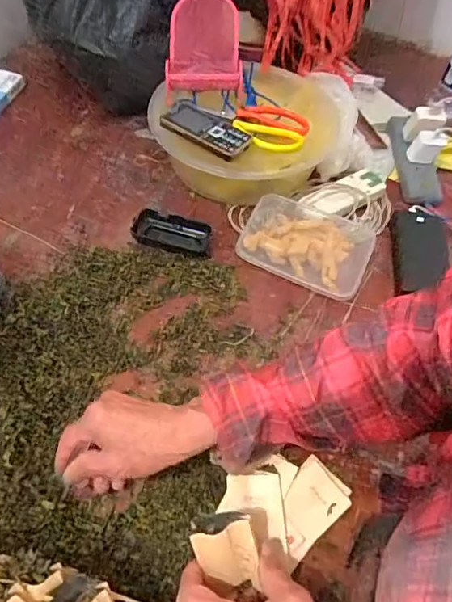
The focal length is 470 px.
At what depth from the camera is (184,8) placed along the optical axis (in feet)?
2.204

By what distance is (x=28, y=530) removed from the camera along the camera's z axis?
419mm

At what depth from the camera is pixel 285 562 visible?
0.448 metres

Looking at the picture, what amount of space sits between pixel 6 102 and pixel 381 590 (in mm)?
862

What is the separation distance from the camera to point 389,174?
76.5cm

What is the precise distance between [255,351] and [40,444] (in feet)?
0.866

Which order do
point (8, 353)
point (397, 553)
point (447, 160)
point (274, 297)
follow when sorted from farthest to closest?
point (447, 160)
point (274, 297)
point (8, 353)
point (397, 553)

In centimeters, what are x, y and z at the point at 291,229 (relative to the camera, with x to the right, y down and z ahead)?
(9.0, -10.1, 65.5)

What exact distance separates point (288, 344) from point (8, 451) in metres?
0.332

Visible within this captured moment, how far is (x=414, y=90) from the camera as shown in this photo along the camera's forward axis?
41.23 inches

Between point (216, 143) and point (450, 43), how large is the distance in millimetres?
666

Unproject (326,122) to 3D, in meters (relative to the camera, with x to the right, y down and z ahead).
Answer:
(0.149, -0.269, 0.704)

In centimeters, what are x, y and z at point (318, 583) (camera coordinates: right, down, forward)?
(8.7, 26.8, 45.7)

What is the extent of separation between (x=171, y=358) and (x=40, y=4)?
0.631 metres

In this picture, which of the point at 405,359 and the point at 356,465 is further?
the point at 356,465

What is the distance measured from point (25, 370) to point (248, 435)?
264mm

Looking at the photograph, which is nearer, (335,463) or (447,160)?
(335,463)

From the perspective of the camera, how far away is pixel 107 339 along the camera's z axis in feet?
1.841

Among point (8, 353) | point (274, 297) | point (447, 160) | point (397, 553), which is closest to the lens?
point (397, 553)

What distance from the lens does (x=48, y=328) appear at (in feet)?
1.779

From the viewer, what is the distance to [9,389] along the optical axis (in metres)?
0.474

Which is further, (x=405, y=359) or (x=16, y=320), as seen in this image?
(x=16, y=320)

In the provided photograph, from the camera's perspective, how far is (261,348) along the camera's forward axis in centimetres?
58.0
